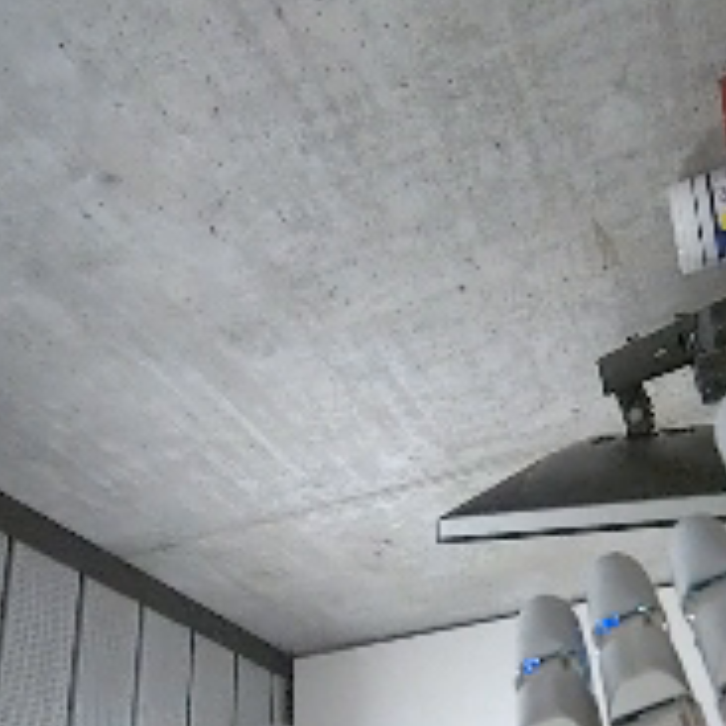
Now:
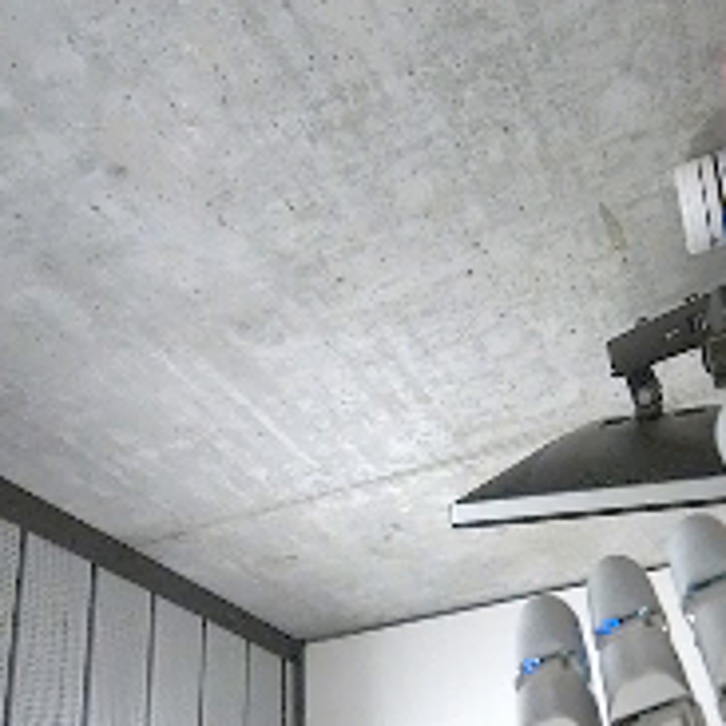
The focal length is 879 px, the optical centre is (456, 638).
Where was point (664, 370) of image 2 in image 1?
[656, 388]
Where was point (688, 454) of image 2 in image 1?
[680, 473]
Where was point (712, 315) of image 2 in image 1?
[702, 332]
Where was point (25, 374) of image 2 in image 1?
[14, 382]
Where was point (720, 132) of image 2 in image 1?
[713, 152]
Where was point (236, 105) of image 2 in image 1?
[228, 114]
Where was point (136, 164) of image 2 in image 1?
[127, 172]
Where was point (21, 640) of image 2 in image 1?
[6, 649]
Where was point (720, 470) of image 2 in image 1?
[716, 477]
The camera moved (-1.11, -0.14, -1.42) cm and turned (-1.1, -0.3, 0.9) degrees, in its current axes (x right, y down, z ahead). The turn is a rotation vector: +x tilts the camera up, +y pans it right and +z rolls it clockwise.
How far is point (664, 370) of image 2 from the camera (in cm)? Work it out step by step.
In image 1: (656, 388)
Lens distortion: small, but non-square pixels can throw off triangulation
Estimated depth: about 165.2 cm
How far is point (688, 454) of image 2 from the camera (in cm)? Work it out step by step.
In image 1: (680, 473)
Lens distortion: small, but non-square pixels can throw off triangulation
Estimated depth: about 92.8 cm
